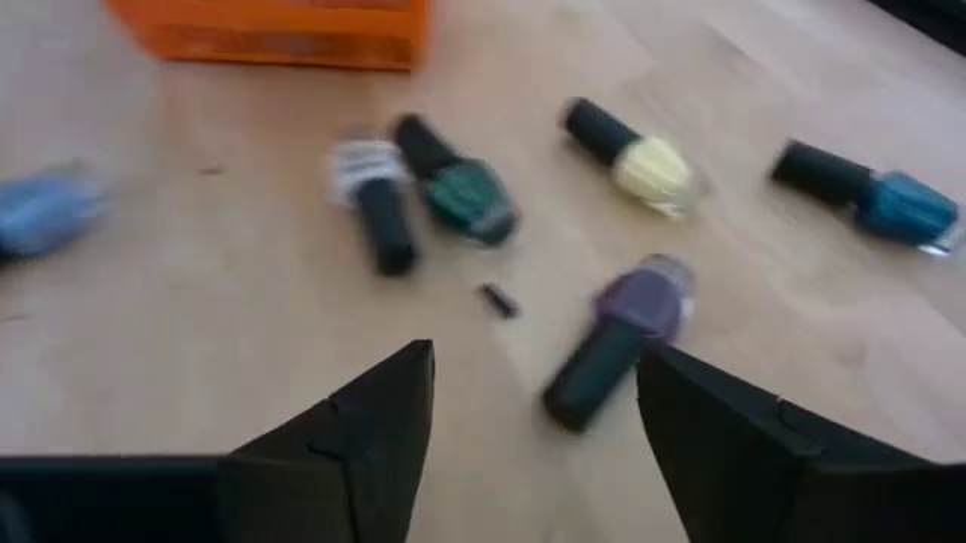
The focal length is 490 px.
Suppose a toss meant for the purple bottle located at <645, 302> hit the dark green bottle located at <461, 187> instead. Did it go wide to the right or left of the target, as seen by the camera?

left

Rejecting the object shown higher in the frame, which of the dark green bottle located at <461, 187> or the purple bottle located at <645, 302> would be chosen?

the purple bottle

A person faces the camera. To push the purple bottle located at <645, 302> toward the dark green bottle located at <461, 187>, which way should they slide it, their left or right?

right

